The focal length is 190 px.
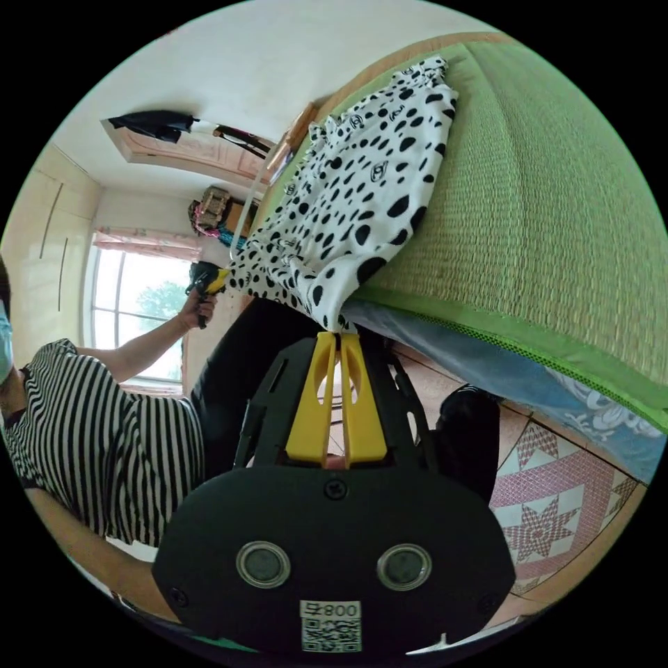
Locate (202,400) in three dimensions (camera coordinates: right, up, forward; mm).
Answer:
(-336, -150, 413)

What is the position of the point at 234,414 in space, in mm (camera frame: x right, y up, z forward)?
(-232, -169, 396)

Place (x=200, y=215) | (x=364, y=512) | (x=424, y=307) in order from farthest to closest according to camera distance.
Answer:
(x=200, y=215) > (x=424, y=307) > (x=364, y=512)

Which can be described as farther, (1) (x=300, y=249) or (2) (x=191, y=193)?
(2) (x=191, y=193)

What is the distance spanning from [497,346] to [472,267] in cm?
6.5

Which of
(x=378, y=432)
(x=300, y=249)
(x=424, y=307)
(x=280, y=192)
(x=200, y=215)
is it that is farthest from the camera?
(x=200, y=215)

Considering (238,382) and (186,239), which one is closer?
(238,382)

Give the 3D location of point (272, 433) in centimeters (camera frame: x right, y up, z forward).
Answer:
(-2.3, -3.3, 6.4)

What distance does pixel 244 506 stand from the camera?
38 mm

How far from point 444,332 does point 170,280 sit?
3.987 metres

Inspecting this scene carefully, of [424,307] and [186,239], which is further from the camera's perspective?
[186,239]

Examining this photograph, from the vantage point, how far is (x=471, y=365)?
158 millimetres

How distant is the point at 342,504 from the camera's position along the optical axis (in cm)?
4.1

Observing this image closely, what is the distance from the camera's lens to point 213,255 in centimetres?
274.2

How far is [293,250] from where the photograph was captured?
15.06 inches

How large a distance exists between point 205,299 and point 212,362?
27.9 cm

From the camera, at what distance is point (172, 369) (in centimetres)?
303.2

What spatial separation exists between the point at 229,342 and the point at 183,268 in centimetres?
345.0

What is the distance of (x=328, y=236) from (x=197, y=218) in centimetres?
276.3

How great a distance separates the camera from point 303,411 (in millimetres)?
73

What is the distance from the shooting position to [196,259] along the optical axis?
257.9 centimetres

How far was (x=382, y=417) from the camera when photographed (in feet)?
0.234

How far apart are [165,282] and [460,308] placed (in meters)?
4.031
